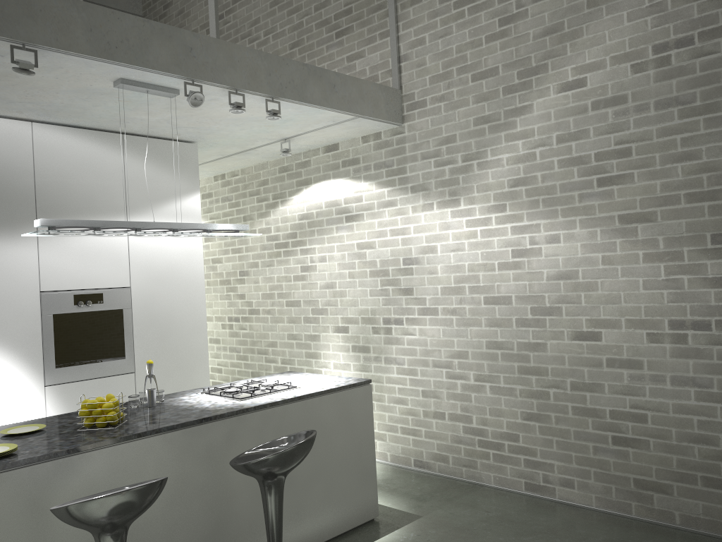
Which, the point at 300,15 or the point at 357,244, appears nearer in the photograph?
the point at 357,244

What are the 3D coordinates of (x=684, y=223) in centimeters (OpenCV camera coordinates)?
(202, -30, 389)

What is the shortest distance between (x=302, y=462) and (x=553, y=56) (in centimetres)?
327

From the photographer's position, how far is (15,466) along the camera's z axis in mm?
2731

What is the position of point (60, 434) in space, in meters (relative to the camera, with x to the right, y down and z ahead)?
(-1.54, 0.84, 3.20)

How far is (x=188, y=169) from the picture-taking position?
557cm

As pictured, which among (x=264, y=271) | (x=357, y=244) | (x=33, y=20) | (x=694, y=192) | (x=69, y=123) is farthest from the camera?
(x=264, y=271)

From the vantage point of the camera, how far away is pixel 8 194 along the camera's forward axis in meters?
4.50

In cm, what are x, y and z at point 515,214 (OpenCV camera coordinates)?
(116, -43, 470)

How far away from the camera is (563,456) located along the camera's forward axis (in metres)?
4.49

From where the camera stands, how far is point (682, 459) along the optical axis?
155 inches

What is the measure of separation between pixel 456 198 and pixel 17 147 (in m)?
3.33

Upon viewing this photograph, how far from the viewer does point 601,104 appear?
166 inches

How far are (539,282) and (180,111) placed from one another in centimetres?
294

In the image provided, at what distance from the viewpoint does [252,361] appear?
701 centimetres

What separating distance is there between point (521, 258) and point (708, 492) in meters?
1.92

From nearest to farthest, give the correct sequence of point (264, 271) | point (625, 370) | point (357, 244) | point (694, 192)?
point (694, 192), point (625, 370), point (357, 244), point (264, 271)

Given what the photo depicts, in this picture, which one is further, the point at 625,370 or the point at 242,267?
the point at 242,267

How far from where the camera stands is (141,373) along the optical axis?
5.16 m

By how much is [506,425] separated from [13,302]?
12.3 ft

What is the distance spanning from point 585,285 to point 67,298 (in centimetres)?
382

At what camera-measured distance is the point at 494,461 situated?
16.0 ft

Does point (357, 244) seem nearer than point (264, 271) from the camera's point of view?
Yes
